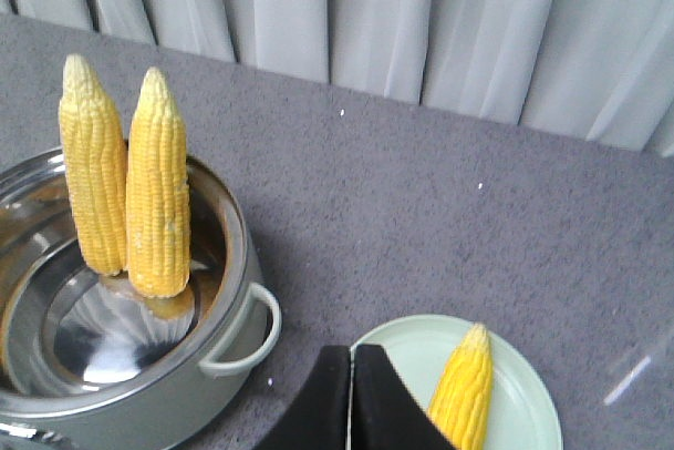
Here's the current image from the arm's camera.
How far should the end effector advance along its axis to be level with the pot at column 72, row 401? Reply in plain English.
Along the gripper's pointing direction, the pot at column 72, row 401 lies ahead of the fingertips by 0.186 m.
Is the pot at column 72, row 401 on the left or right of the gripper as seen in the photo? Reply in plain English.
With the gripper as reference, the pot at column 72, row 401 sits to the left.
